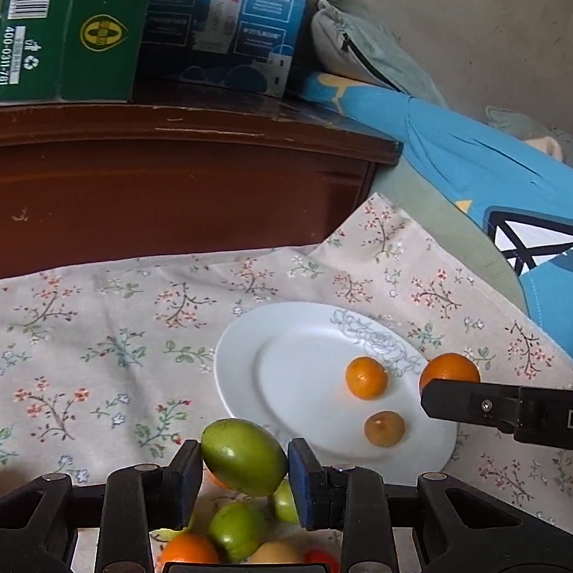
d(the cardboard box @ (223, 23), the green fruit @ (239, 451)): 57.3 cm
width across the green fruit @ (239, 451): 3.2 cm
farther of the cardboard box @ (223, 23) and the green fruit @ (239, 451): the cardboard box
